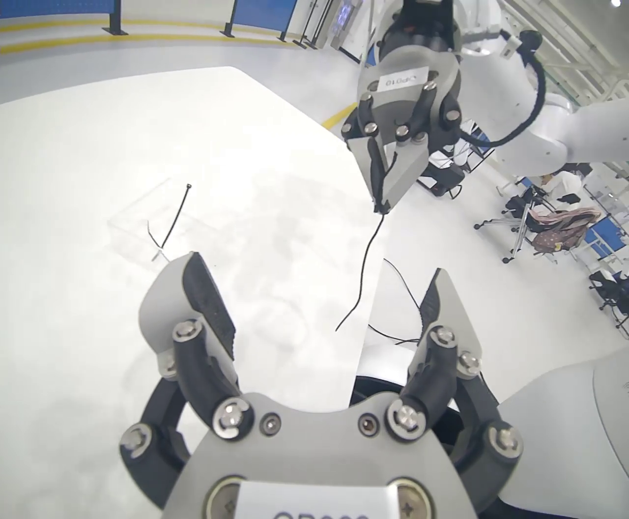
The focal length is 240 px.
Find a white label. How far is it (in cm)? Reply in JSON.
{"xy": [414, 76], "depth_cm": 15.7}
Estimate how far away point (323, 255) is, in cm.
38.0
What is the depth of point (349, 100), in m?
3.246
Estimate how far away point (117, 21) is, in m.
1.600
